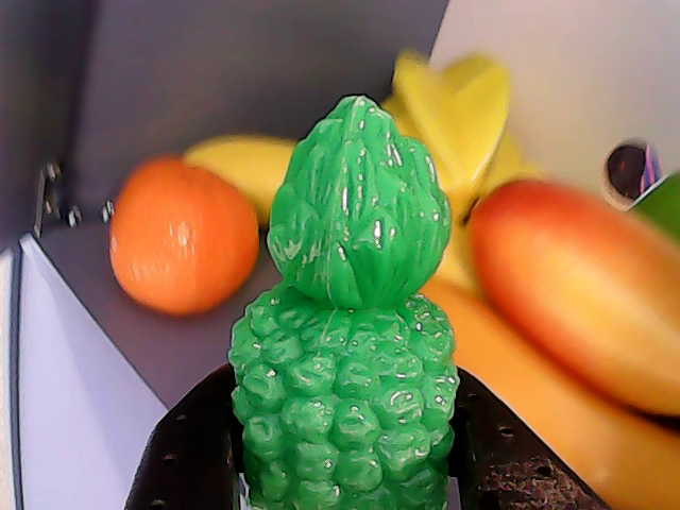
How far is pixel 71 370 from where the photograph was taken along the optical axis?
251mm

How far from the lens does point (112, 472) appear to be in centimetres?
24.1

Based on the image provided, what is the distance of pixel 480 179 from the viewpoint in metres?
0.278

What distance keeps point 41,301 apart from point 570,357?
0.196 metres

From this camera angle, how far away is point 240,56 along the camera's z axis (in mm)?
308

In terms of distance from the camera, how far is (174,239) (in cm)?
22.0

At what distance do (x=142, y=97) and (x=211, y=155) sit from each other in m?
0.039

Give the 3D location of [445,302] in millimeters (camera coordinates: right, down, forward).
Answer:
(28, 18, 240)

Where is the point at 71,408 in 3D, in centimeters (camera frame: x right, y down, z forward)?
(-11.0, 5.9, 25.4)

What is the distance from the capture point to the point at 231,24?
296 millimetres

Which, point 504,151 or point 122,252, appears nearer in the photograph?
point 122,252

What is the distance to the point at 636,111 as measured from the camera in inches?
12.97

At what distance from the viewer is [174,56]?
11.46 inches

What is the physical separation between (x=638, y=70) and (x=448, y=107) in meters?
0.101

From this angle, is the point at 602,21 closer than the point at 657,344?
No
